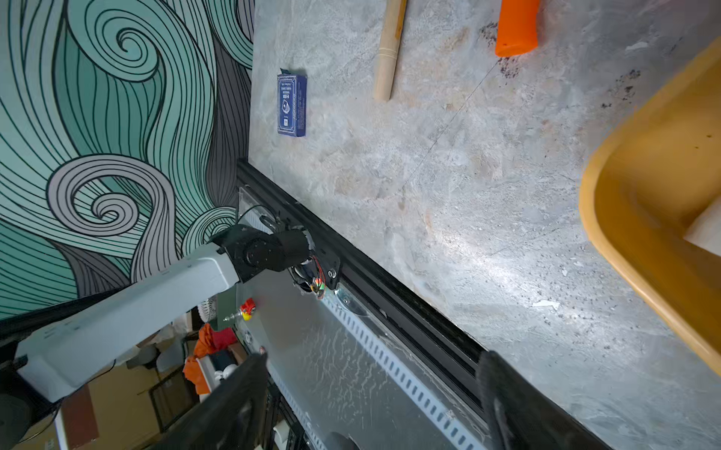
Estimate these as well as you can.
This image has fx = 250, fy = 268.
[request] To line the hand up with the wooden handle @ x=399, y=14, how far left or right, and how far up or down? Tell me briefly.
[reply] 3.2 cm to the right and 15.5 cm up.
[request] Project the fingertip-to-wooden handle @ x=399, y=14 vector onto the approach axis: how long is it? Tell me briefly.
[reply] Roughly 28.2 cm.
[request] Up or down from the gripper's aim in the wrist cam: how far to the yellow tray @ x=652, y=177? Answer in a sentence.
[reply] Move 3.3 cm up.
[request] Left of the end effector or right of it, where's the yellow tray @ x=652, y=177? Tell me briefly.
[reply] Easy: right.
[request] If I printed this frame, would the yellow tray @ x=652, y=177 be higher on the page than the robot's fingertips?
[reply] Yes.
